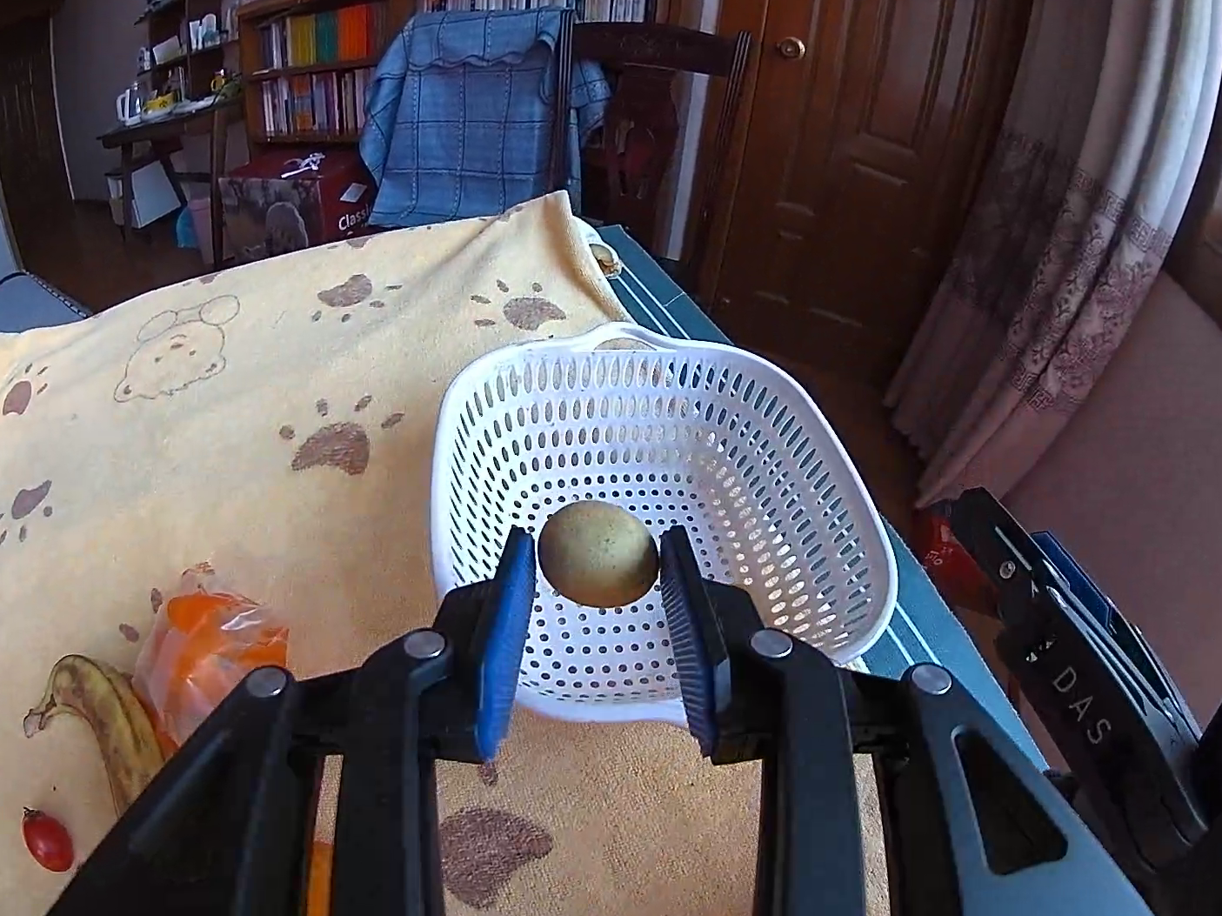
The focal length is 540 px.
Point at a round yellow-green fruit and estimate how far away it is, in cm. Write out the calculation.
Location: (598, 561)
Opposite edges: (539, 560), (655, 549)
Span in pixels = sqrt((655 - 539)^2 + (560 - 549)^2) = 117 px
Real span: about 2.6 cm
Depth = focal length * real span / span in pixels = 540 * 2.6 / 117 = 12.0 cm
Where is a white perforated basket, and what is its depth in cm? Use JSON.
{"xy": [777, 442], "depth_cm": 24.5}
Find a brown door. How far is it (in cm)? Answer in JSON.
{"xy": [864, 76], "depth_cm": 105.4}
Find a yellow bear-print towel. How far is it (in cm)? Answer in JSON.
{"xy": [255, 390], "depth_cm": 28.9}
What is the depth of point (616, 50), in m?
0.941
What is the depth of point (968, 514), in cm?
13.9
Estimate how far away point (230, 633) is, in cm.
14.7
